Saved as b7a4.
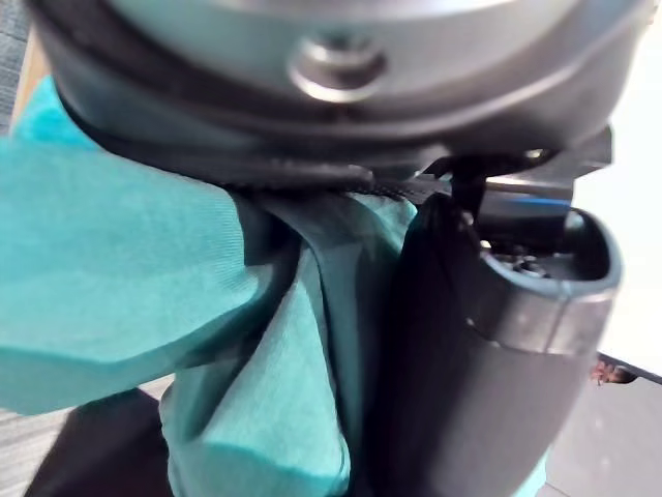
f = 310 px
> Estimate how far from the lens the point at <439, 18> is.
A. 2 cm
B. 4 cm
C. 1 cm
B.
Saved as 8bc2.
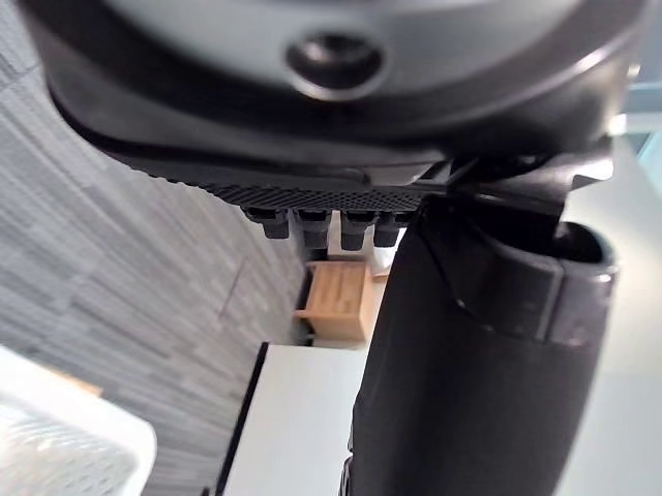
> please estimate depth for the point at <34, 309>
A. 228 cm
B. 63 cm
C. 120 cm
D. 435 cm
B.
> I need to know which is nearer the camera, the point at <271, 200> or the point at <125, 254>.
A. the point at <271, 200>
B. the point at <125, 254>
A.
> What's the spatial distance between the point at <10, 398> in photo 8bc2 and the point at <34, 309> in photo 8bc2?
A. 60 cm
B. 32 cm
A.
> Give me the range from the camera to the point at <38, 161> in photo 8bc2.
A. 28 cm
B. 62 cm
B.
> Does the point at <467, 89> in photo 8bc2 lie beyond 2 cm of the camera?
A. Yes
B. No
A.
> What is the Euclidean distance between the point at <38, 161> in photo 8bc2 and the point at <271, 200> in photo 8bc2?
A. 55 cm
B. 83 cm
B.
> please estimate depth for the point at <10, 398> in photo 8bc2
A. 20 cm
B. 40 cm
A.
